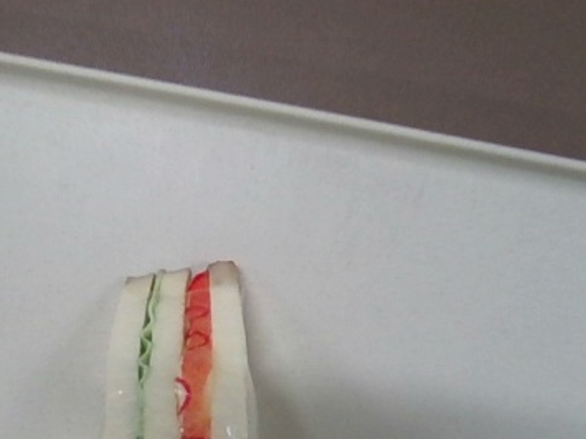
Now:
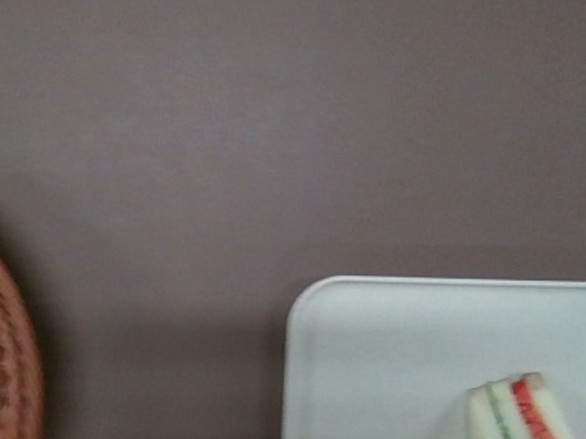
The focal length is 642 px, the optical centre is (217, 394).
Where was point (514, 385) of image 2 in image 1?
[194, 278]
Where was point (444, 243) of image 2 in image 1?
[100, 18]
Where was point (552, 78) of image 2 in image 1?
out of view
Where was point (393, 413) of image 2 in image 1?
[9, 299]
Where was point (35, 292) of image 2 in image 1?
out of view
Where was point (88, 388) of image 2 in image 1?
out of view
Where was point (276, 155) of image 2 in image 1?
out of view
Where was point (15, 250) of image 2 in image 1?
out of view
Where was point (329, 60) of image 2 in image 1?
out of view
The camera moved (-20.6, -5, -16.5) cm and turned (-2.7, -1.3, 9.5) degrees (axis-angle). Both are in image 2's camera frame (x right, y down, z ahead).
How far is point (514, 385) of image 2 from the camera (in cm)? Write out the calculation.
Same point in image 1: (194, 278)
Lens distortion: small
Corrected for the turn = (194, 278) rotated by (2.7, 1.3, -9.5) degrees = (187, 251)
Disparity in x = 187 - 514 = -327 px
Pixels from centre = 187 - 217 = -30 px
Depth = (focal length * move right - pixels from centre * move ahead) / disparity = (642 * (-20.6) - (-30) * (-16.5)) / (-327) = (-13225.2 - 495) / (-327) = -13720.2 / (-327) = 42.0 cm
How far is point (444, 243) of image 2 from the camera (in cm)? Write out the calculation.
Same point in image 1: (100, 18)
Lens distortion: small
Corrected for the turn = (100, 18) rotated by (2.7, 1.3, -9.5) degrees = (48, 3)
Disparity in x = 48 - 444 = -396 px
Pixels from centre = 48 - 217 = -169 px
Depth = (focal length * move right - pixels from centre * move ahead) / disparity = (642 * (-20.6) - (-169) * (-16.5)) / (-396) = (-13225.2 - 2788.5) / (-396) = -16013.7 / (-396) = 40.4 cm
